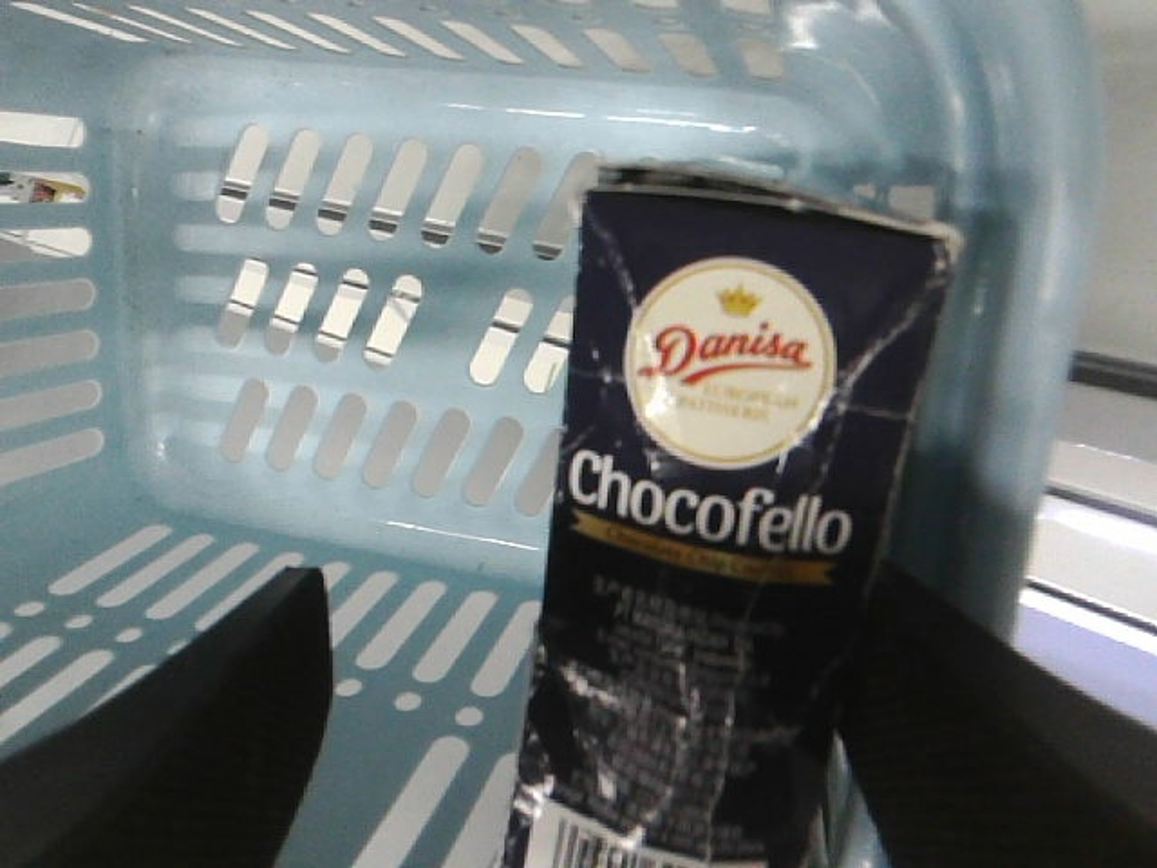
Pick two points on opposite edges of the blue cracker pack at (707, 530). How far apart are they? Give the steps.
Actual span ≈ 3.7 cm
Edges: (553, 512), (879, 552)
Span in the image = √((879 - 553)² + (552 - 512)²) = 328 px
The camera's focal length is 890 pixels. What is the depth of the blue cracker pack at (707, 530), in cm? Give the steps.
Distance = focal length × actual span / span in the image = 890 × 3.7 / 328 = 10.0 cm
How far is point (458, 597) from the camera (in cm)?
27.6
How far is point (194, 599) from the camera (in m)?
0.280
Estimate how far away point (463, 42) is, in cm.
23.6
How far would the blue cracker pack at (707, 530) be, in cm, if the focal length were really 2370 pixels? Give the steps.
Distance = focal length × actual span / span in the image = 2370 × 3.7 / 328 = 26.7 cm
